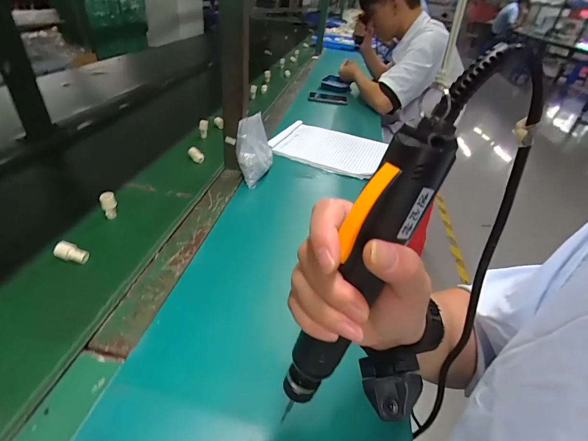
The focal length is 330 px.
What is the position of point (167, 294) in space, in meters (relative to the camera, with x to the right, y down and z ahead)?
(-0.165, 0.096, 0.426)

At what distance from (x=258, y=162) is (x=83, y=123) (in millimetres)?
501

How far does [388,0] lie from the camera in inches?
44.66

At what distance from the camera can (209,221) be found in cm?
54.8

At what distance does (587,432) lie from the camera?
0.548 ft

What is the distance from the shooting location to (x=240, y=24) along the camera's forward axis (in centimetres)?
55.7

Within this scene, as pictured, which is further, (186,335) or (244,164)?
(244,164)

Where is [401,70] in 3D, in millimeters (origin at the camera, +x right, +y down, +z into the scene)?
(366, -510, 1107)

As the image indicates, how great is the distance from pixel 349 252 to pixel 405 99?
3.592ft

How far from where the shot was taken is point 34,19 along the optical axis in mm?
2013

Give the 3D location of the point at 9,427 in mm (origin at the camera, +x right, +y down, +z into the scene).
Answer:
(-258, 188, 296)

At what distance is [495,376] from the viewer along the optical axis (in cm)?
24.8

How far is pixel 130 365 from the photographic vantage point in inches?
13.57

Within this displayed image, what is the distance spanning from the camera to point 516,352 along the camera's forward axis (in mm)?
240

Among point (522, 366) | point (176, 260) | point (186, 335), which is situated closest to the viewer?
point (522, 366)

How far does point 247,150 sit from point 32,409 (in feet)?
1.57

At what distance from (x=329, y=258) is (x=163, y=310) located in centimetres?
31.7

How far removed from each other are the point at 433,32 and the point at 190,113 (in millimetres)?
1068

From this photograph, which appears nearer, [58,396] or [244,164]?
[58,396]

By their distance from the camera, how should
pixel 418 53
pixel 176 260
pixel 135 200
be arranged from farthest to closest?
pixel 418 53
pixel 135 200
pixel 176 260

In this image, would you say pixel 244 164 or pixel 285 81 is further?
pixel 285 81

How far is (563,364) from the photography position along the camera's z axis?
194 mm

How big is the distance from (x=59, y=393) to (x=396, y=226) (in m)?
0.36
